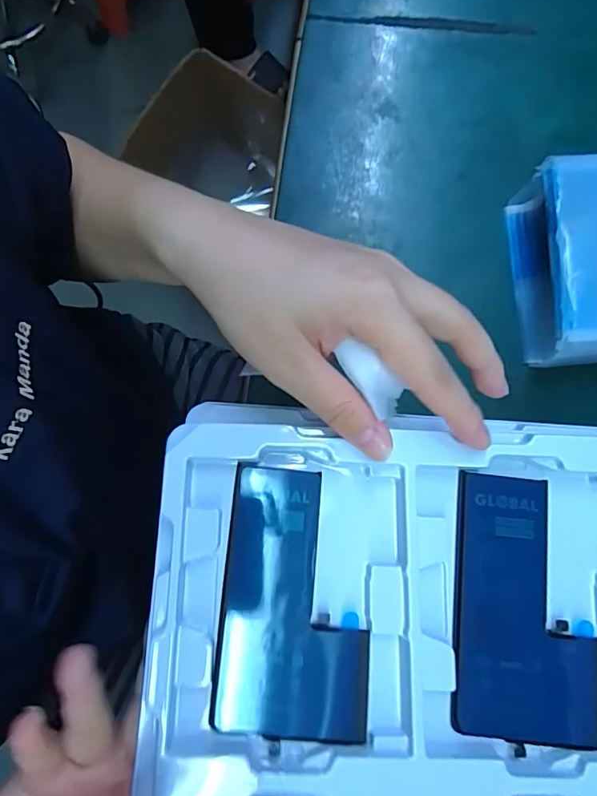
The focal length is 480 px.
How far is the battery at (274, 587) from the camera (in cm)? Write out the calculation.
Edges: (309, 471), (285, 740)
True span ≈ 11.9 cm
Span in the image = √((309 - 285)² + (740 - 471)²) = 270 px
Depth = focal length × true span / span in the image = 480 × 11.9 / 270 = 21.2 cm
